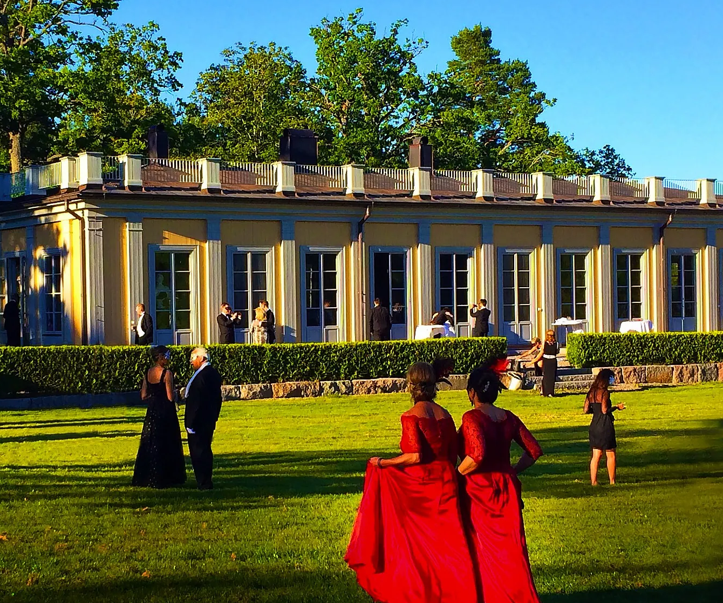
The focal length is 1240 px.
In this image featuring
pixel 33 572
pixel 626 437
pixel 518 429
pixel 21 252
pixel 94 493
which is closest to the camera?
pixel 518 429

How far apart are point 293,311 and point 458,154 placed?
22880 mm

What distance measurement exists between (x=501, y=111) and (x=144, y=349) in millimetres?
43443

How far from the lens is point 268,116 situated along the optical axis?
56.7 m

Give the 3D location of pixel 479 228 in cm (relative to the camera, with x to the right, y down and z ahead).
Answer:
(342, -210, 3586)

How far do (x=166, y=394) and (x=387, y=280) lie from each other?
22308mm

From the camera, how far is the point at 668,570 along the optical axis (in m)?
9.09

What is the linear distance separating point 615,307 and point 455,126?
1865 centimetres

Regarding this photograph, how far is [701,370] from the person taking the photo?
100 ft

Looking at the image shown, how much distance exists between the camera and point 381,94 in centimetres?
5533

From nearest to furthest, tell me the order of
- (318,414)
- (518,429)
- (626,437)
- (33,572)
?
(518,429) < (33,572) < (626,437) < (318,414)

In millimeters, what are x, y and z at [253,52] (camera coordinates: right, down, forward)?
(-5582, -12925, 64300)

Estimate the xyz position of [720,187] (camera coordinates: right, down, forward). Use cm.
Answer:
(1187, -378, 4094)

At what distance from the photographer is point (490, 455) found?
7.47m

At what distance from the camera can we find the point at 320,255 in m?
33.6

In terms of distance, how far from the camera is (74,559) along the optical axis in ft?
30.8

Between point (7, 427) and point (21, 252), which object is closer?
point (7, 427)

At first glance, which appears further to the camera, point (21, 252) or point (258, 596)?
point (21, 252)

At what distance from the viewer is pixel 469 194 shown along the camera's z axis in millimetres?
36115

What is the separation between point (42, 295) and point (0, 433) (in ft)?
45.8

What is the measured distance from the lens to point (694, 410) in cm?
2283

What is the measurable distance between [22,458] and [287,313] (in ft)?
57.6

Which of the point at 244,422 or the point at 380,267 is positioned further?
the point at 380,267
